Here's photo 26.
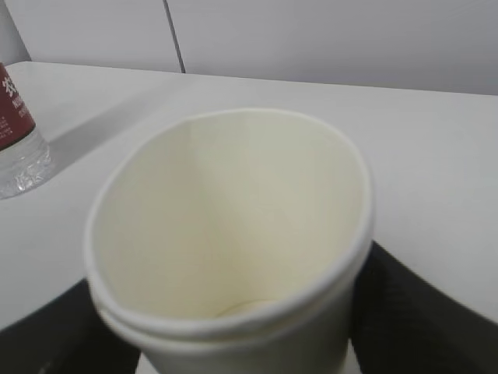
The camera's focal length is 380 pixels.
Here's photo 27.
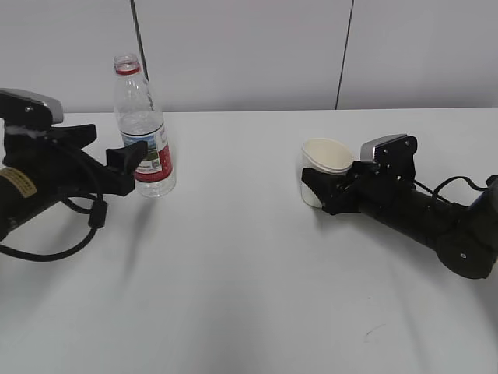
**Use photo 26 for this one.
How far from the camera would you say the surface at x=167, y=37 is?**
487 millimeters

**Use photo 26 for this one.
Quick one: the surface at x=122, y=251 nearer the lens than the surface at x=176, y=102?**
Yes

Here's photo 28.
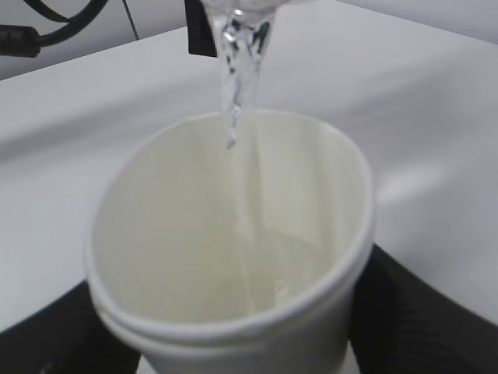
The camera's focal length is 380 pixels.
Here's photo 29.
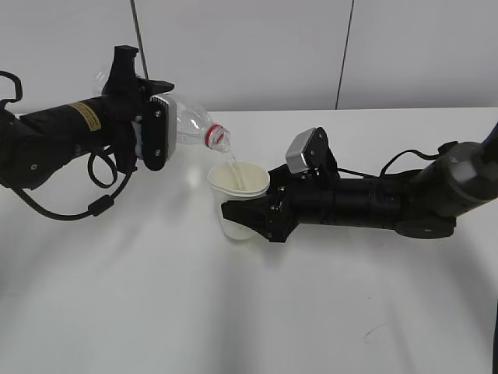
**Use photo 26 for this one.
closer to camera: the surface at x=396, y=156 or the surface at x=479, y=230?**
The surface at x=479, y=230

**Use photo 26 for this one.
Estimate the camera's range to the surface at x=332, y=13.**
357 millimeters

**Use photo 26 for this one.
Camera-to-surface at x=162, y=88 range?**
447 millimeters

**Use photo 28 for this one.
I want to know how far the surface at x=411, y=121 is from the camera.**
312 millimeters

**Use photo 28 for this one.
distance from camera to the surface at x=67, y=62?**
646 millimeters

